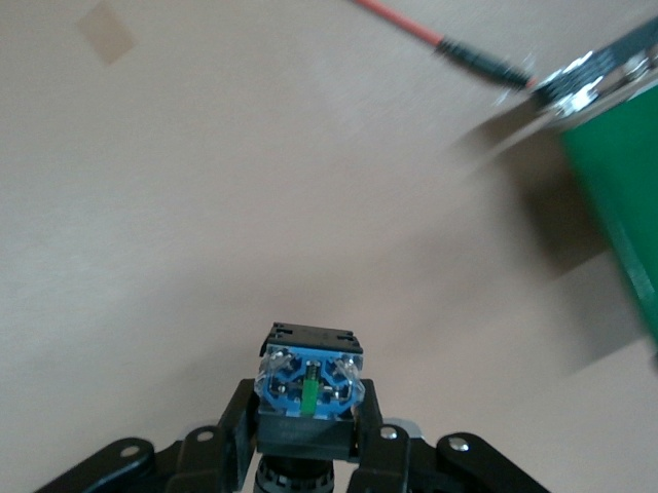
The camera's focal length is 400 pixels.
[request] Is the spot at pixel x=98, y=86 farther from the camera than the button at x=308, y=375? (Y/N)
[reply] Y
